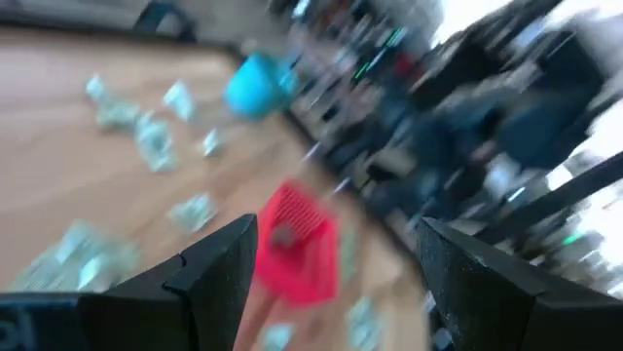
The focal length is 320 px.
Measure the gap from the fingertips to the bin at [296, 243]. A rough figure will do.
Around 36 centimeters.
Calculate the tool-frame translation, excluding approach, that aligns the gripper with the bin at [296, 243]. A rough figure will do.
Left by 4 centimeters, down by 19 centimeters.
